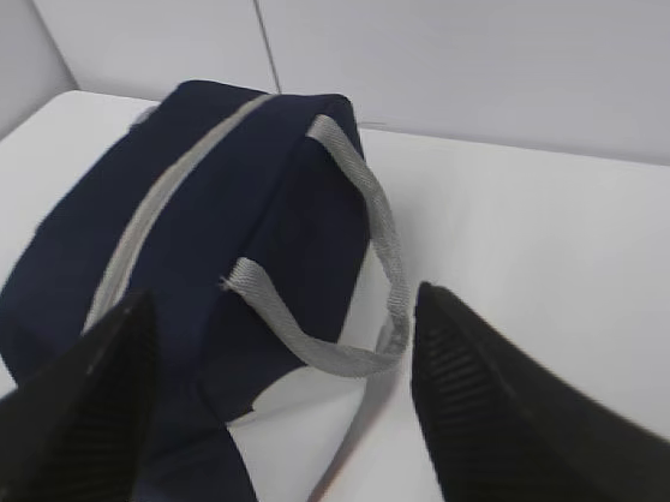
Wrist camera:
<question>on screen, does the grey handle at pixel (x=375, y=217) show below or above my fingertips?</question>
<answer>The grey handle at pixel (x=375, y=217) appears above the fingertips in the image.</answer>
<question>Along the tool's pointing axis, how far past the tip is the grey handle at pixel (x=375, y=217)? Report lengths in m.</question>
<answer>Approx. 0.226 m.</answer>
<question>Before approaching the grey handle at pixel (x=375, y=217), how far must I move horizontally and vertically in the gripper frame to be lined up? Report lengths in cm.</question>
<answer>Shift 6.1 cm right and 8.2 cm down.</answer>
